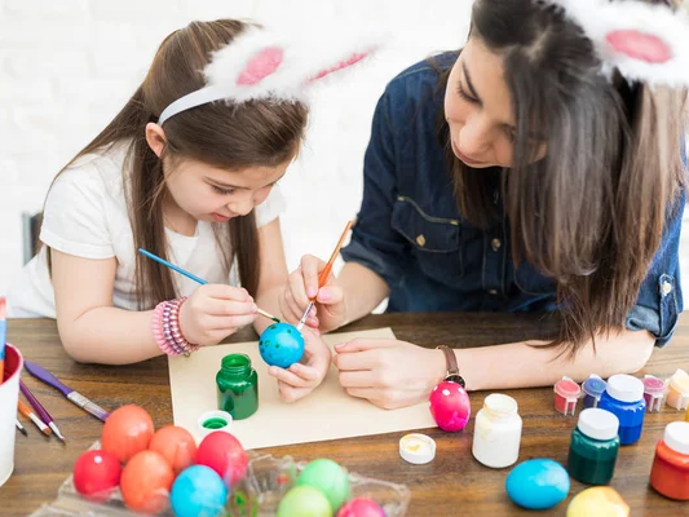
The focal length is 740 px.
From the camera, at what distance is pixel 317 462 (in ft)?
2.60

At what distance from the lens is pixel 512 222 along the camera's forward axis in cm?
89

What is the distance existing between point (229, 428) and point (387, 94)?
67 cm

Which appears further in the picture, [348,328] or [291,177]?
[291,177]

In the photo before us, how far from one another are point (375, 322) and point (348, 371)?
8.2 inches

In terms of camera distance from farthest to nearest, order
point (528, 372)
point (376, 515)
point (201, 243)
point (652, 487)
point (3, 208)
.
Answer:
point (3, 208)
point (201, 243)
point (528, 372)
point (652, 487)
point (376, 515)

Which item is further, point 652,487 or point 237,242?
point 237,242

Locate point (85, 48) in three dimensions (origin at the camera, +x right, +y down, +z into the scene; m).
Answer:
(-0.73, -0.59, 2.08)

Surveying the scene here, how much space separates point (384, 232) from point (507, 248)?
23 centimetres

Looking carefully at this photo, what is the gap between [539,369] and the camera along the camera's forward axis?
1.05m

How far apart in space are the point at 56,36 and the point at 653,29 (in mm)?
1749

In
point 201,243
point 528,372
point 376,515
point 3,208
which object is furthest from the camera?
point 3,208

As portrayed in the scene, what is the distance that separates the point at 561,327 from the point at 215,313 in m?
0.50

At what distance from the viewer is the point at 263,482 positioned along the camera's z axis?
31.4 inches

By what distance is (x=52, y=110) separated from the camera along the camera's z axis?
7.01ft

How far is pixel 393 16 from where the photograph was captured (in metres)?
2.20

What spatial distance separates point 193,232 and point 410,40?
122 cm

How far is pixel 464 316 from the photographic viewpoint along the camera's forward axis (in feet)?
4.05

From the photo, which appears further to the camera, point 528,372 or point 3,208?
point 3,208

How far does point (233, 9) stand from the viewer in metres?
2.11

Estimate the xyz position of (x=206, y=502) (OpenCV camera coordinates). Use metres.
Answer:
(-0.14, 0.24, 0.74)

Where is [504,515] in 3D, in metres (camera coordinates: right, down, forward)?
(0.17, 0.28, 0.80)

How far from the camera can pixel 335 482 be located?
0.77 metres
